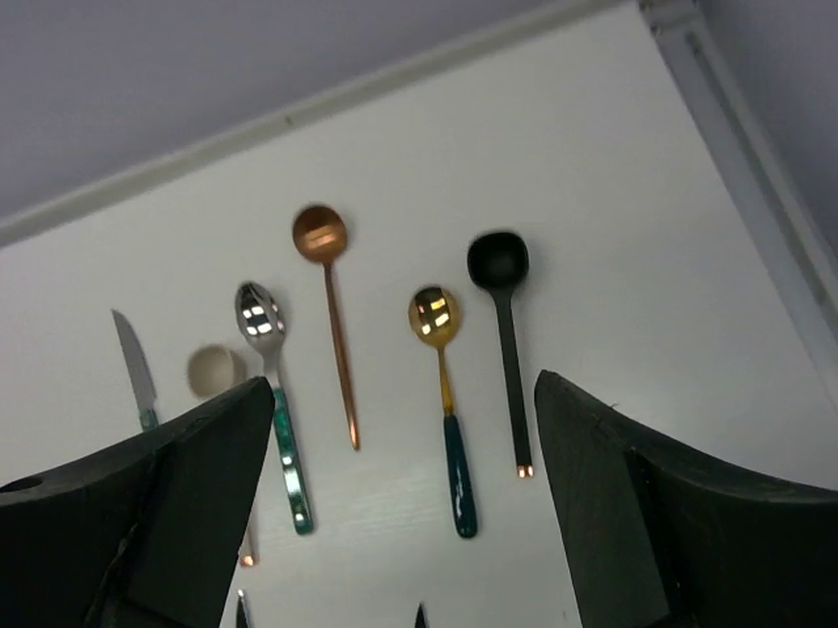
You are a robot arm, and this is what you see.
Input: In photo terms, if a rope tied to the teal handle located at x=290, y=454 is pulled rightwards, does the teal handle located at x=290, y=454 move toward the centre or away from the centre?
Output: Toward the centre
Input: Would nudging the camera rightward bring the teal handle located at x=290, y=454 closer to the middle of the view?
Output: No
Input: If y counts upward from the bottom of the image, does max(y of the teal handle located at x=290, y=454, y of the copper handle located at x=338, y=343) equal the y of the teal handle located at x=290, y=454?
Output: No
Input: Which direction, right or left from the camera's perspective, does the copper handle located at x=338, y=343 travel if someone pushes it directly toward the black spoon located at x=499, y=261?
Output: Right
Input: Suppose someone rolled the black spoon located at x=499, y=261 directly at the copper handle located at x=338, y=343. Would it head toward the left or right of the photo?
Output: Left
